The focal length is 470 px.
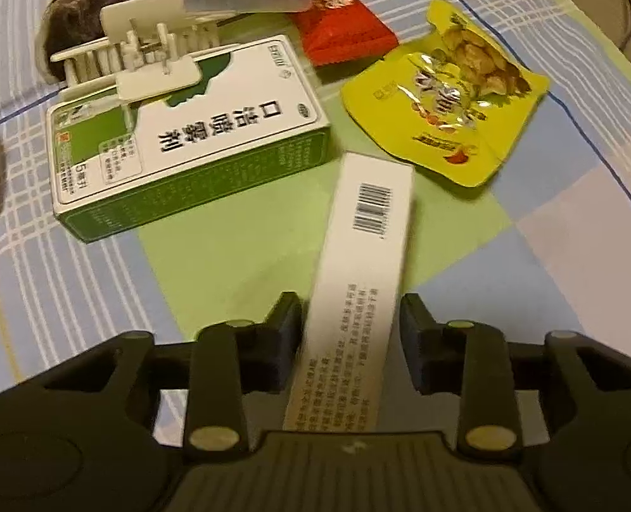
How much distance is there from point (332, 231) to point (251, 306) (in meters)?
0.054

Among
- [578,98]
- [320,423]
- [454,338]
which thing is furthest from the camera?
[578,98]

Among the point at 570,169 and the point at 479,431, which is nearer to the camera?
the point at 479,431

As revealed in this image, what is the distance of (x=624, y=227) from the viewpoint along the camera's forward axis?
203 mm

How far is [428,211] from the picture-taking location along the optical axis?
0.202 metres

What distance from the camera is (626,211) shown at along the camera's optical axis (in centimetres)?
20.6

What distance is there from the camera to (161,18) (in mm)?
170

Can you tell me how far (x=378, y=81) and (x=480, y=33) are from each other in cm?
6.8

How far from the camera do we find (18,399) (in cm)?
6.6

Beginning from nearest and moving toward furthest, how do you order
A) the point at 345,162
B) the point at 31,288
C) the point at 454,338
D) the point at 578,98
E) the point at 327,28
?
the point at 454,338
the point at 345,162
the point at 31,288
the point at 327,28
the point at 578,98

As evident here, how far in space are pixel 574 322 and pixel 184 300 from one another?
0.166 meters

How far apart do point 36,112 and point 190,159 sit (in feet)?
0.365

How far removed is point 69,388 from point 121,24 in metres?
0.149

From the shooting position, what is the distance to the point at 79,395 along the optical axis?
0.071 meters

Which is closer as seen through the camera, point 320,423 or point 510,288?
point 320,423

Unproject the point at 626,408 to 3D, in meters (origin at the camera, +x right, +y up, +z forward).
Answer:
(0.048, -0.026, 0.061)

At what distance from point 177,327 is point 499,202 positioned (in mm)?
150

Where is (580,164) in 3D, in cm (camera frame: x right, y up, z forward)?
(13.7, 4.4, 21.5)

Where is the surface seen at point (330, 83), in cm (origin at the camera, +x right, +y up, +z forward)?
(0.7, 8.5, 22.2)

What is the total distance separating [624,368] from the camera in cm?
7.5

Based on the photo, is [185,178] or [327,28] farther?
[327,28]

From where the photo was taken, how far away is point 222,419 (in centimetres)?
7.1

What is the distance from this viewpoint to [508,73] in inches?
8.62
